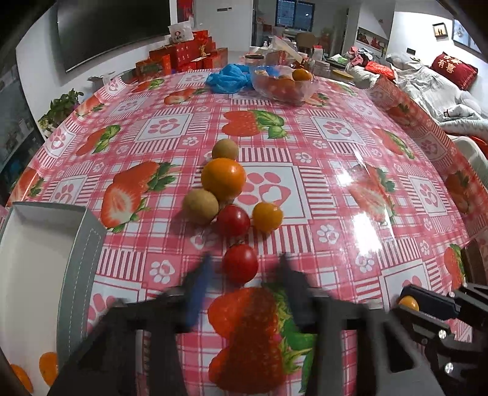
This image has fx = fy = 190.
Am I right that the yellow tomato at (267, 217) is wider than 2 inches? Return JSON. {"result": false}
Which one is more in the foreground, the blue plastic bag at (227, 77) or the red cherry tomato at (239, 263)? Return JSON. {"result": "red cherry tomato"}
